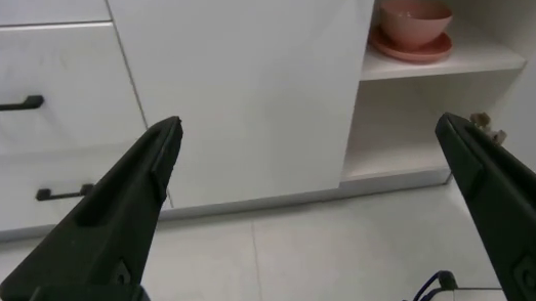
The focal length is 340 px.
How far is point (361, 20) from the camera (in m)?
0.515
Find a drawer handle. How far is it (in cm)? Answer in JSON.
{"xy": [33, 104], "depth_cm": 49.6}
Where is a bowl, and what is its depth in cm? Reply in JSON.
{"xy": [410, 28], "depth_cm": 62.8}
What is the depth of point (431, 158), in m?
0.821
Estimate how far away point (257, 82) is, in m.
0.554
